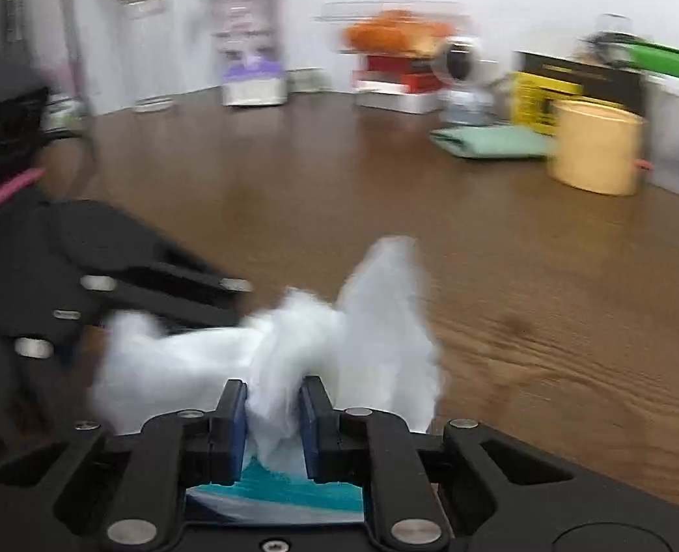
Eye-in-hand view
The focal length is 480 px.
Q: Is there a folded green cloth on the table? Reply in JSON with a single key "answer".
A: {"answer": "yes"}
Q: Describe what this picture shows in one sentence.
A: A black gripper holds a white tissue above a brown table, with another black robot arm at the left and assorted items along the wall in the background.
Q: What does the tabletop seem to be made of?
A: Dark brown wood
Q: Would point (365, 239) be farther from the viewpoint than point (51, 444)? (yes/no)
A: yes
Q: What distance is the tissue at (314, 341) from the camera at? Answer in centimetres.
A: 14.1 cm
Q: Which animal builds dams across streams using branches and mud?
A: The beaver
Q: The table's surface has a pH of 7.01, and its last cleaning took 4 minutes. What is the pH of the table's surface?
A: 7.01
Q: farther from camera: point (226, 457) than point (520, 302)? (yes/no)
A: no
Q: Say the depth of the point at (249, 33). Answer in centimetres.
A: 91.6 cm
